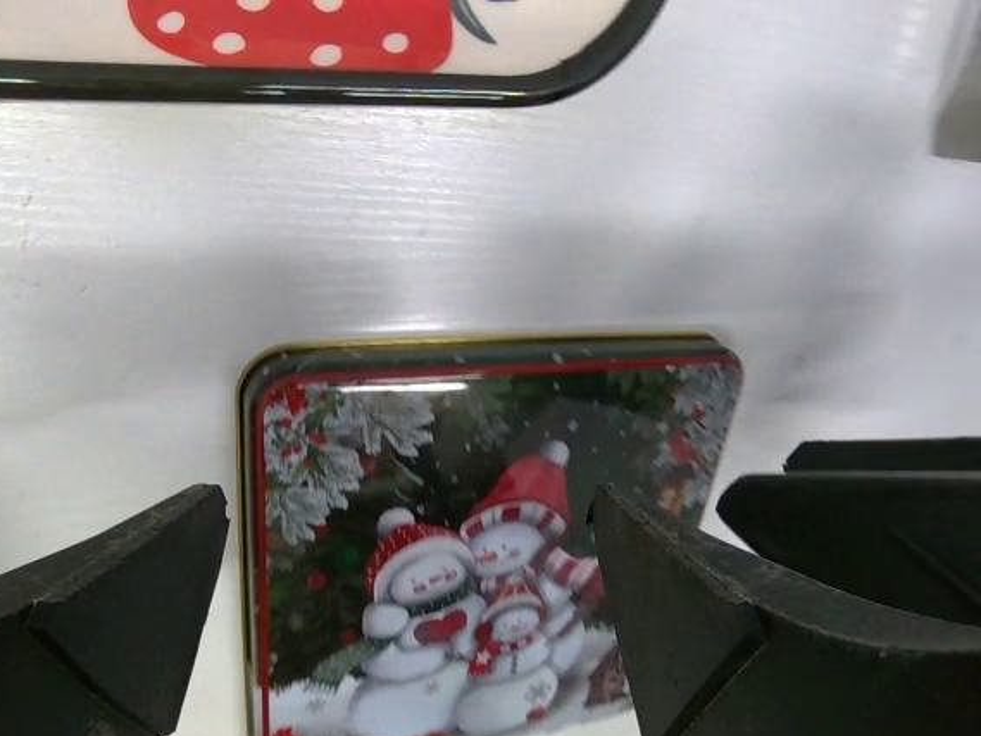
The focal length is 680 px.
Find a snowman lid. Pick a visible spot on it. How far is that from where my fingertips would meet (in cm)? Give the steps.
Where the fingertips would meet: at (407, 496), depth ≈ 14.9 cm
Snowman lid: at (407, 542), depth ≈ 20.6 cm
Forward = object depth - fingertip depth = 20.6 - 14.9 = 5.7 cm
Right of the fingertips ≈ -0.2 cm
Down from the fingertips ≈ 2.0 cm
Straight-line distance = √(forward² + right² + down²) = √(5.7² + (-0.2)² + 2.0²) = 6.0 cm
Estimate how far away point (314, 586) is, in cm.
20.1
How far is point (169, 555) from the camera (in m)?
0.120
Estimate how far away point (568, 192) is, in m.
0.192
